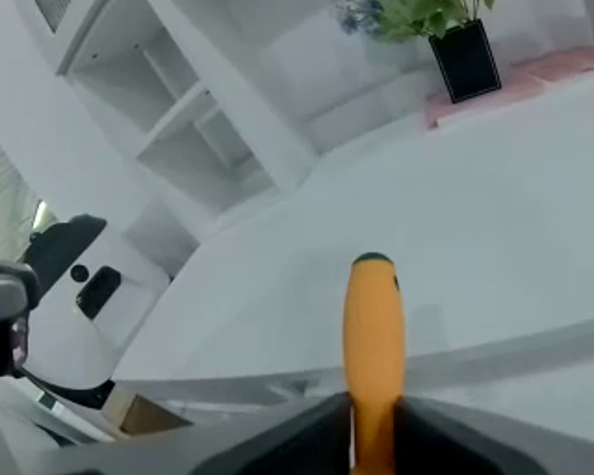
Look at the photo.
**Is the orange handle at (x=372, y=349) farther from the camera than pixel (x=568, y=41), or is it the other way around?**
pixel (x=568, y=41)

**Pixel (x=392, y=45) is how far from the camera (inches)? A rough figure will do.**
21

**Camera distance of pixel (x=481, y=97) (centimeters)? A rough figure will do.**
38

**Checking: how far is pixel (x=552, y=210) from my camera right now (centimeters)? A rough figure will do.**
15

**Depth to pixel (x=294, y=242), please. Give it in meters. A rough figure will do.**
0.38

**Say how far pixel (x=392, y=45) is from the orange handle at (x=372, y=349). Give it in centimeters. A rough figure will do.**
65

